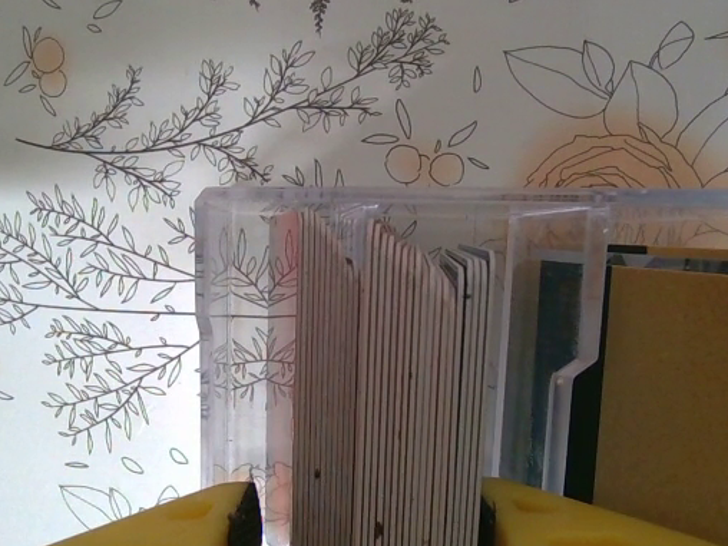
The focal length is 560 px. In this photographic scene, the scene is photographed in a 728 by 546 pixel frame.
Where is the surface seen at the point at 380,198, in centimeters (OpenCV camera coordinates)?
(0.4, -1.8, 13.9)

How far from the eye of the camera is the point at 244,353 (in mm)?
150

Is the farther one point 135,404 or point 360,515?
point 135,404

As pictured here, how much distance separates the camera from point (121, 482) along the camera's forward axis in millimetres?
161

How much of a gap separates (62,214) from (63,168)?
0.013 metres

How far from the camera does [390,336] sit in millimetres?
73

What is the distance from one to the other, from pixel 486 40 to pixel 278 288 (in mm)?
79

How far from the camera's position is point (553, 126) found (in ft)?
0.430

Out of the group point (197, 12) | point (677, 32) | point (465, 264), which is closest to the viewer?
point (465, 264)

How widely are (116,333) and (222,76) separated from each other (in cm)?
7.7

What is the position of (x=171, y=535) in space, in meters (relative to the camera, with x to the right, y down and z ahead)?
(-0.025, 0.034, 0.070)

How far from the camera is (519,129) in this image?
5.22 inches

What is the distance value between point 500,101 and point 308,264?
7.5 centimetres

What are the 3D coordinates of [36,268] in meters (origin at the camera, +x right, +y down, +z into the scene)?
(-0.096, -0.001, 0.161)

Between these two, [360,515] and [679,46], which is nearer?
[360,515]

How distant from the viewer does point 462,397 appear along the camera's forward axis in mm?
70

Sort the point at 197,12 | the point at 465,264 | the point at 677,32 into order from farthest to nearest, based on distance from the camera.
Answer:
1. the point at 197,12
2. the point at 677,32
3. the point at 465,264

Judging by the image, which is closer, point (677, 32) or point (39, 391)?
point (677, 32)

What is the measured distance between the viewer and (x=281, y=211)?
0.145 m

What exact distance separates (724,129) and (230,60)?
4.65 inches

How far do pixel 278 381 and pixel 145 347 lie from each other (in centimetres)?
4.0

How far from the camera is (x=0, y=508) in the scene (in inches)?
6.69

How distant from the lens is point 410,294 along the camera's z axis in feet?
0.232
